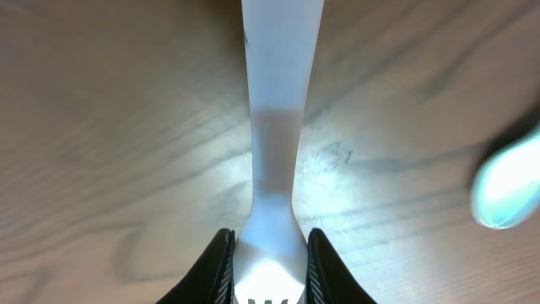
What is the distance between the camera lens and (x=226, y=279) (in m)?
0.086

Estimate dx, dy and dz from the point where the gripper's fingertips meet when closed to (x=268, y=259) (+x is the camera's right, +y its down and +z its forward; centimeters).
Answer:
(0.1, 0.4, 0.3)

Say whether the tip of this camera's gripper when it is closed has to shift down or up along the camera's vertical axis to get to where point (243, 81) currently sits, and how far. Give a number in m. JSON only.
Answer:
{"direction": "up", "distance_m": 0.066}

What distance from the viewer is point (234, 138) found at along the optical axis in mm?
136

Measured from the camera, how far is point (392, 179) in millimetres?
146

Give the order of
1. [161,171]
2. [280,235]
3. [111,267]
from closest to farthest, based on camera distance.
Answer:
1. [280,235]
2. [161,171]
3. [111,267]

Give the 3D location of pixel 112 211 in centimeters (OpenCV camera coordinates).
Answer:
(-9.4, 3.7, 16.5)

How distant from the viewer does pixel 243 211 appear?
161mm

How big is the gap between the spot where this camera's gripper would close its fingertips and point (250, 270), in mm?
12

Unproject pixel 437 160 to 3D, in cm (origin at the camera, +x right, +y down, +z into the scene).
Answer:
(8.7, 0.5, 13.9)

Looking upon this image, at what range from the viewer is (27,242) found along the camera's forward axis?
0.595 ft

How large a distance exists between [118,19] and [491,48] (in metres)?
0.152

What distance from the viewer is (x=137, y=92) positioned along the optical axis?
12.5cm

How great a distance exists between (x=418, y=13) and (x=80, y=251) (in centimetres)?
23.6

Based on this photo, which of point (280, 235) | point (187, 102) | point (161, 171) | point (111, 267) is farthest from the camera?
point (111, 267)

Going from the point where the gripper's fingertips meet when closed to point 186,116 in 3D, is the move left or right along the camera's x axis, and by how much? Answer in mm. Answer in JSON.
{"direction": "left", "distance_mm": 38}

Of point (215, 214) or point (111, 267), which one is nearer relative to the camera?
point (215, 214)

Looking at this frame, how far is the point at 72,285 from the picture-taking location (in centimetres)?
20.6

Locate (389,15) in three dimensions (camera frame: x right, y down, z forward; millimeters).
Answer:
(47, -53, 106)

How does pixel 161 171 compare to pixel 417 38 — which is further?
pixel 161 171

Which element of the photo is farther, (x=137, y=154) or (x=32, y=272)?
(x=32, y=272)

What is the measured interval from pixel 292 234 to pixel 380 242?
0.104 m

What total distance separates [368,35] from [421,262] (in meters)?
0.153

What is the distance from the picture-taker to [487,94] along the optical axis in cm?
12.1

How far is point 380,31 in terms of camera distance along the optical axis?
0.109 metres

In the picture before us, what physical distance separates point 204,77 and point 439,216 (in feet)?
0.497

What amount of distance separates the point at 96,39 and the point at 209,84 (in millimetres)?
50
